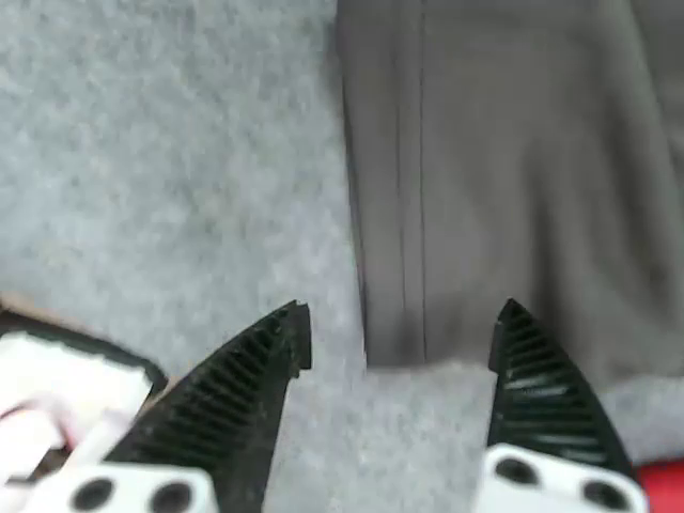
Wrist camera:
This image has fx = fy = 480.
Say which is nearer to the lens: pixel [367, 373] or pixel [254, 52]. pixel [254, 52]
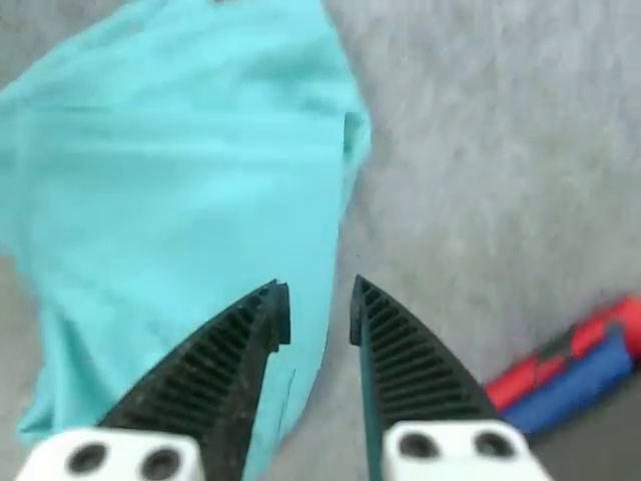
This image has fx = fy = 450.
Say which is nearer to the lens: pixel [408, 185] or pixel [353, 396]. pixel [408, 185]
